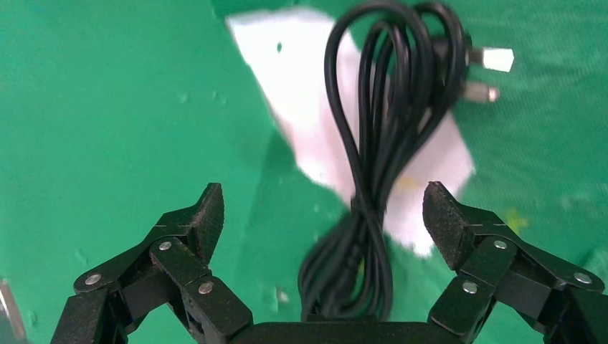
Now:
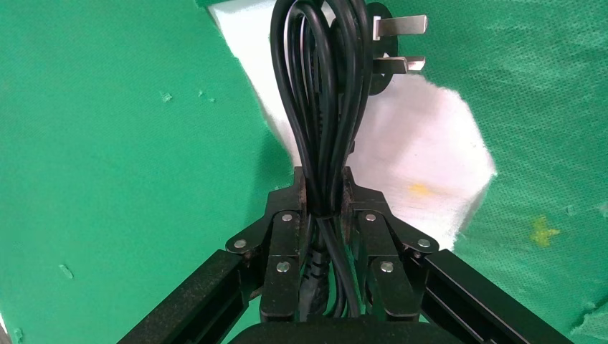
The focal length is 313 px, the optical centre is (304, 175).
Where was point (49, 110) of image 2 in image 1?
[71, 106]
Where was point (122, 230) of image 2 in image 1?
[135, 219]
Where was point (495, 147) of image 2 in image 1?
[473, 148]
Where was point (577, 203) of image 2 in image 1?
[543, 197]
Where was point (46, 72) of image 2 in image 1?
[69, 72]
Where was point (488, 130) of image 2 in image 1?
[468, 132]
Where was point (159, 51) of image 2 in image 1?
[177, 56]
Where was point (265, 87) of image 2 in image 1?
[273, 90]
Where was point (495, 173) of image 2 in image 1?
[473, 171]
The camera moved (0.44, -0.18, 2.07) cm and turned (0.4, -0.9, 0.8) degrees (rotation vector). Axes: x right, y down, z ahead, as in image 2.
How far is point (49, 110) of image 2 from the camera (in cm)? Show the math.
Match in image 1: (71, 106)
Lens distortion: small
With the camera's turn undone = (71, 106) rotated by (-0.4, 0.9, -0.8) degrees = (78, 112)
Disparity in x = 78 - 49 = 29 px
Pixels from centre = 78 - 304 = -226 px
Depth = (focal length · move right - pixels from centre · move ahead) / disparity = (313 · 0.44 - (-226) · 2.07) / 29 = (137.72 - (-467.82)) / 29 = 605.54 / 29 = 20.9 cm
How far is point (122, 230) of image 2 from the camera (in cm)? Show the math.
Match in image 1: (135, 219)
Lens distortion: small
With the camera's turn undone = (135, 219) rotated by (-0.4, 0.9, -0.8) degrees = (142, 223)
Disparity in x = 142 - 122 = 20 px
Pixels from centre = 142 - 304 = -162 px
Depth = (focal length · move right - pixels from centre · move ahead) / disparity = (313 · 0.44 - (-162) · 2.07) / 20 = (137.72 - (-335.34)) / 20 = 473.06 / 20 = 23.7 cm
